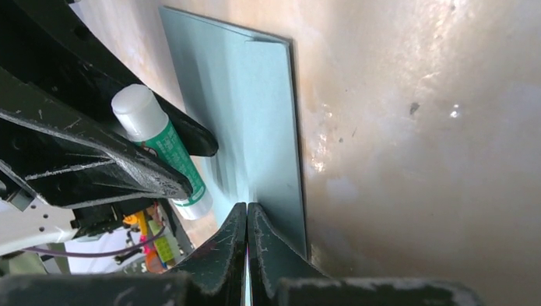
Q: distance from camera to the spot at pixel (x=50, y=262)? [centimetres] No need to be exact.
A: Approximately 88 centimetres.
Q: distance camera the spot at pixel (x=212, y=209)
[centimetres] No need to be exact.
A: About 24 centimetres.
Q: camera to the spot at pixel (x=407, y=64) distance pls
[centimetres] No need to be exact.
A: Depth: 6 centimetres.
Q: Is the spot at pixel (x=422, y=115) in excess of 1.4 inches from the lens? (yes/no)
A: Yes.
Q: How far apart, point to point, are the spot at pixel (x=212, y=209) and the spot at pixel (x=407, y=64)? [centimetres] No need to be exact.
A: About 20 centimetres, straight-line.
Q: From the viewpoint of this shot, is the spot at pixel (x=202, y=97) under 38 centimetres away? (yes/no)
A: Yes.
